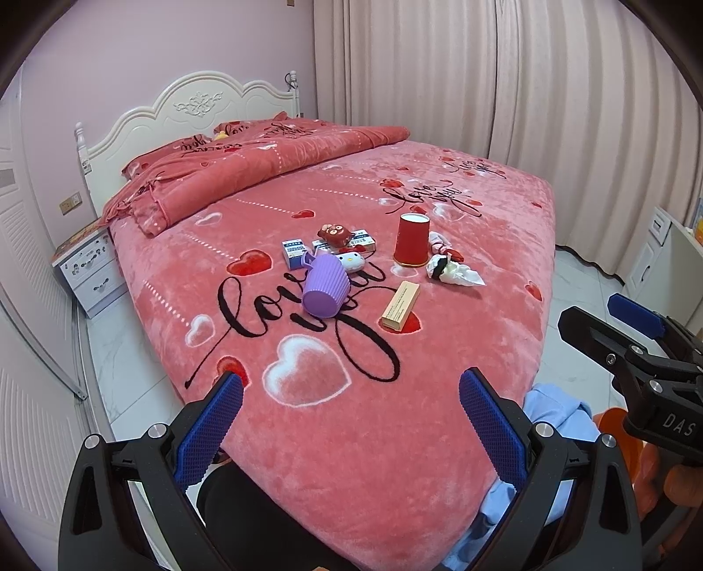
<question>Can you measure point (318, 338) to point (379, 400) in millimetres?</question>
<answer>around 118 mm</answer>
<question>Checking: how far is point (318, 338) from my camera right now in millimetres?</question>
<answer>around 351 mm</answer>
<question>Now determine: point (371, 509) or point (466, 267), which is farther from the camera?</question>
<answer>point (466, 267)</answer>
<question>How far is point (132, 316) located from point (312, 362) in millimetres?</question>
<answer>around 1455 mm</answer>
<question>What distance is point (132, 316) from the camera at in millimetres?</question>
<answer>around 1171 mm</answer>
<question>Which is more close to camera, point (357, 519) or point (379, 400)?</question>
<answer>point (357, 519)</answer>
